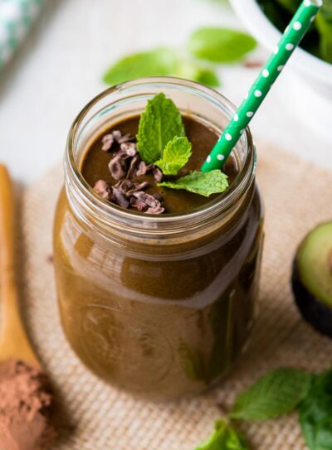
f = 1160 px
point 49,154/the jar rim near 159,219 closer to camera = The jar rim near 159,219
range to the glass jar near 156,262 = 434 millimeters
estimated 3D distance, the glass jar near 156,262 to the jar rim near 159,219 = 25 millimeters
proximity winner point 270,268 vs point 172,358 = Point 172,358
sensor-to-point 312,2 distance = 391 millimeters
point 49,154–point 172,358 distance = 176 millimeters
